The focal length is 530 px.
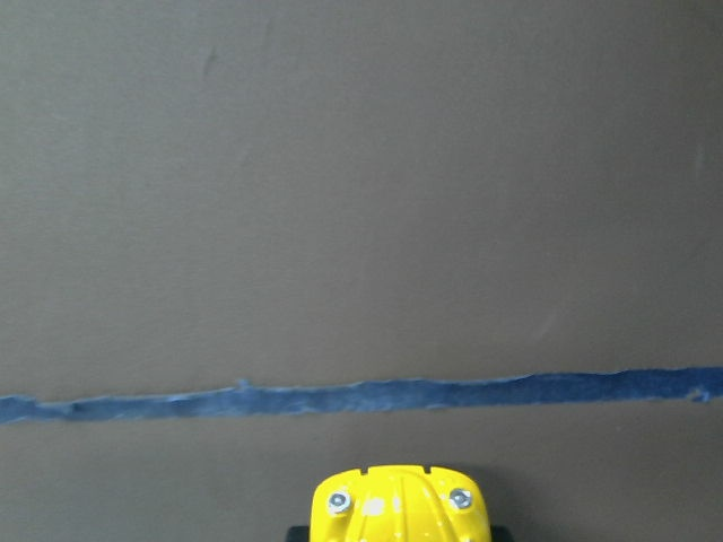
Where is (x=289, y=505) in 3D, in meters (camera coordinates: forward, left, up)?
(0.169, 0.023, -0.074)

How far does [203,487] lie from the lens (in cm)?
16.9

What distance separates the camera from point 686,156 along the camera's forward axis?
0.540 feet

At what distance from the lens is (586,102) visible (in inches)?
6.48

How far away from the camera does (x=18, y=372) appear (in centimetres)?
16.8

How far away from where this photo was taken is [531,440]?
167 mm

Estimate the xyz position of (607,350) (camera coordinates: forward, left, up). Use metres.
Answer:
(0.166, -0.078, -0.024)

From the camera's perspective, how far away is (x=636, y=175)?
165 mm

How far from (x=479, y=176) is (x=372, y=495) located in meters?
0.10

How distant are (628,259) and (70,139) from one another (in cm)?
18.0

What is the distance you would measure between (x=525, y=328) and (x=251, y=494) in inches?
4.04

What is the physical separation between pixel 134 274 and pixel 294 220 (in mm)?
54

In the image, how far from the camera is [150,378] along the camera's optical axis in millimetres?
168

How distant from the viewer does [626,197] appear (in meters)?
0.17

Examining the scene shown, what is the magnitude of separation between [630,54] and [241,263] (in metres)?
0.14

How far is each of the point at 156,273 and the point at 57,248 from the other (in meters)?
0.03

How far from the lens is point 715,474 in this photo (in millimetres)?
167

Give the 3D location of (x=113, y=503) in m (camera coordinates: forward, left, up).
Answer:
(0.169, 0.080, -0.074)
